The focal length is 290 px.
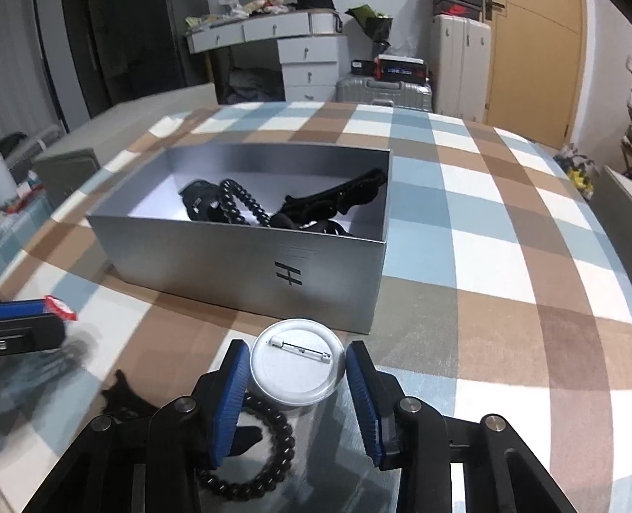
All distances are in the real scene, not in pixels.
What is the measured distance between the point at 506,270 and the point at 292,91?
167.9 centimetres

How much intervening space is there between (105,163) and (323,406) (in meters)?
0.486

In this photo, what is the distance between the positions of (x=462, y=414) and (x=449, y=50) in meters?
1.587

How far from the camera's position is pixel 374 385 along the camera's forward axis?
84mm

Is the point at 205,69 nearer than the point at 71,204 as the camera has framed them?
No

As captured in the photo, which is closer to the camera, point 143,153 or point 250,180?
point 250,180

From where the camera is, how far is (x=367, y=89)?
1.199 meters

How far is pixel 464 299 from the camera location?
0.534ft

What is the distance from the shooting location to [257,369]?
11.6 cm

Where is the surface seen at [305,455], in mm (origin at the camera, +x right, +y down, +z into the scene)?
(-3, 86, 105)

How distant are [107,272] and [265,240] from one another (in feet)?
0.543

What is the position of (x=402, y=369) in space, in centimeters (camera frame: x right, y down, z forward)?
(4.4, 5.6, 13.4)

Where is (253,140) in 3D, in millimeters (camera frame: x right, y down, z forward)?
(-82, -157, 363)

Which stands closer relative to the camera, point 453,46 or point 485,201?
point 485,201

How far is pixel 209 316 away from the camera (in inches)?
6.38

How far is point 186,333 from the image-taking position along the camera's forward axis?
0.154 metres

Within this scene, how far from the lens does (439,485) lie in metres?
0.044

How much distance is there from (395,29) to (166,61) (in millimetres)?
1503

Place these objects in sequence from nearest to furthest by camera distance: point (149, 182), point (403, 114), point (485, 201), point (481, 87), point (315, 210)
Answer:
point (315, 210), point (149, 182), point (485, 201), point (403, 114), point (481, 87)

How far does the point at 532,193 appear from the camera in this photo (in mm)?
258

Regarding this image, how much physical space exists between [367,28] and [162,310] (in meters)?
1.858

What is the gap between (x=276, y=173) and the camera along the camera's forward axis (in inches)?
7.98

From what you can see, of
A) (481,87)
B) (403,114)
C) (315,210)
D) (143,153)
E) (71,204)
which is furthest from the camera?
(481,87)
